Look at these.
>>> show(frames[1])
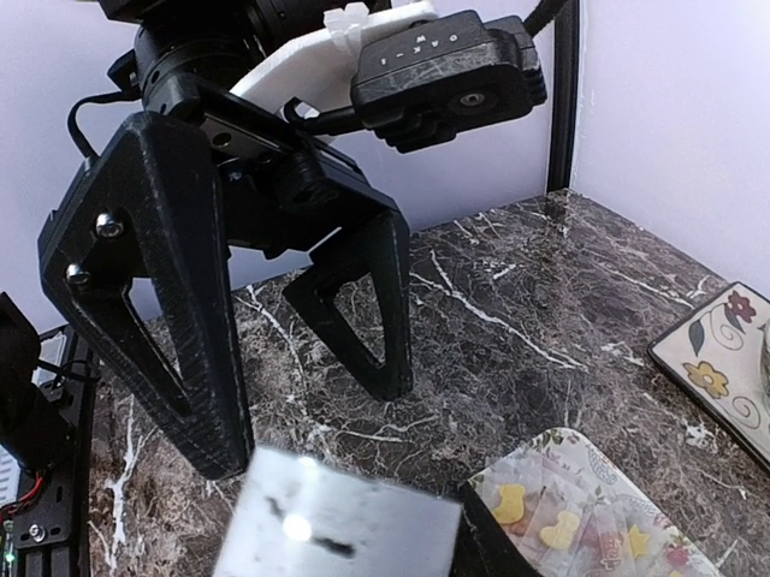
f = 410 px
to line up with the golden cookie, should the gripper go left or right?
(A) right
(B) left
(A)

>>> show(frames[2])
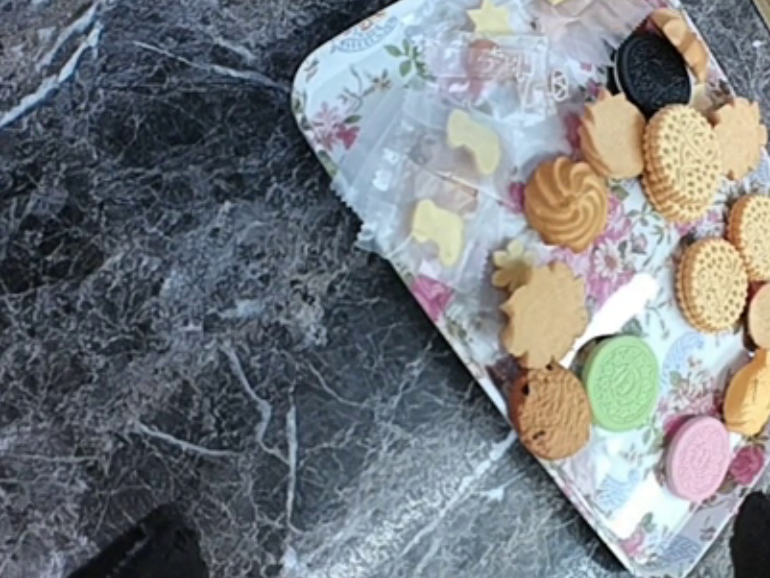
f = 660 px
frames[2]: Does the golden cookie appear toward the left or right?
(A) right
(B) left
(A)

